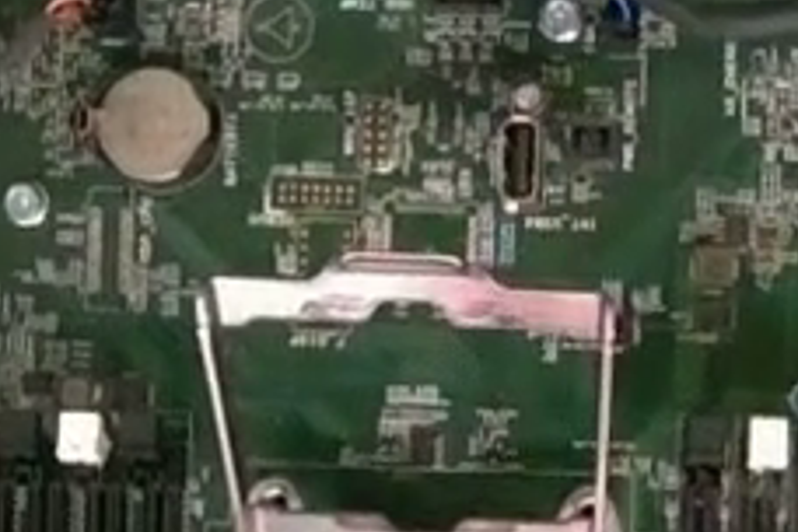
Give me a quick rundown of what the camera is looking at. It's a close view of a green circuit board packed with small components and white printed markings. A round silver cell sits in a holder at the upper left, and a metal frame with thin side arms runs across the lower middle. Dark slots with white end latches show at the bottom left and bottom right.
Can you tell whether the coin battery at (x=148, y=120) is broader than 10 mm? yes
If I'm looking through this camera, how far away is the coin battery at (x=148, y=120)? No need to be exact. 242 mm
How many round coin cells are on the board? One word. One
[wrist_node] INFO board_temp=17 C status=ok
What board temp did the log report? 17 C
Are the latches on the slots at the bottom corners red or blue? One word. White
